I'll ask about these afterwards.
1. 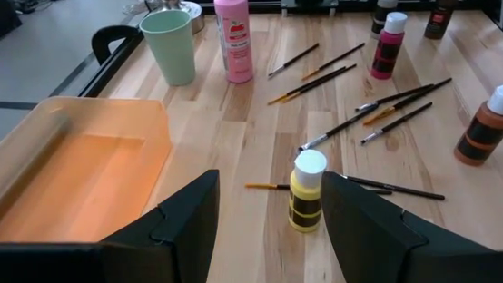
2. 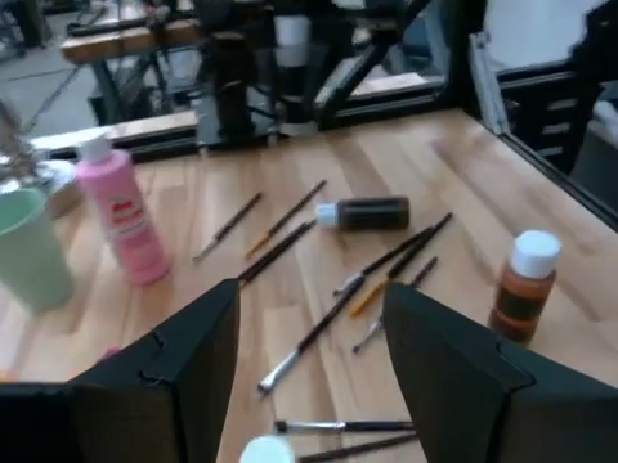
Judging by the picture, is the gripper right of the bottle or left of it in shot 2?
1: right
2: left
1
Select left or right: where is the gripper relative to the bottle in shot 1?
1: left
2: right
1
